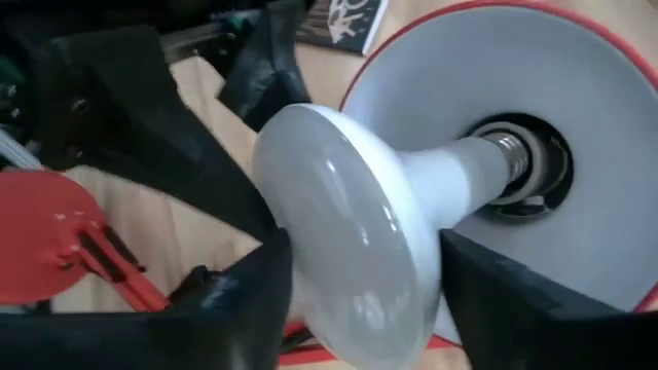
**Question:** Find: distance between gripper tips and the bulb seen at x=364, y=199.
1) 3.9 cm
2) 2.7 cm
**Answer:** 2)

